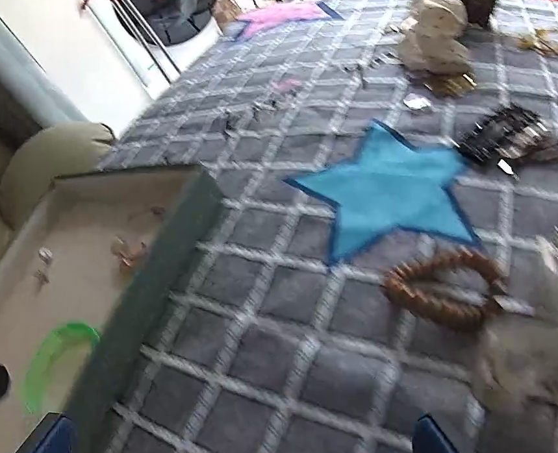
How much distance separates the camera from the sheer pouch at [540, 372] (centimetres)?
12.5 centimeters
How much distance separates the camera from point [459, 381] (centimetres)?
15.5 centimeters
How much distance separates the camera from point [207, 54] (centimetres)?
52.2 centimeters
How much distance separates the camera from the checked blanket at [254, 379] (centimetres)?
19.0 centimeters
